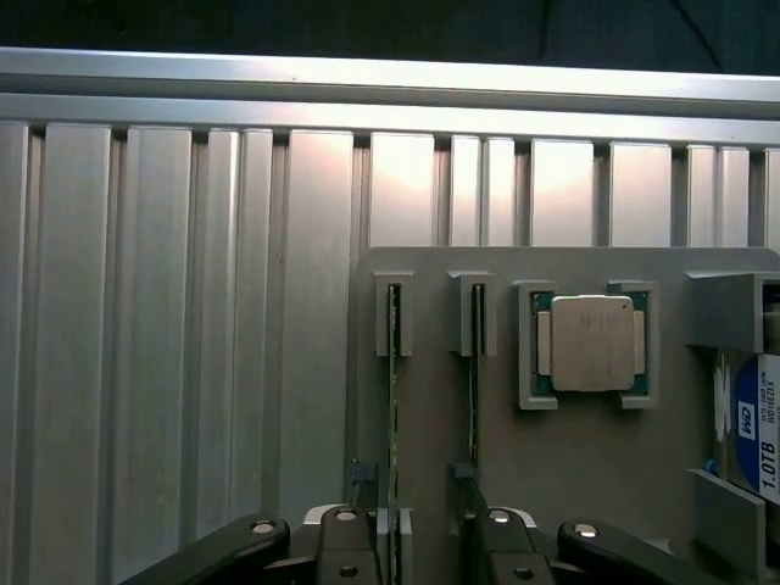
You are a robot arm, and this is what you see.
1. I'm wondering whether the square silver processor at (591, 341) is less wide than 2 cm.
Nope.
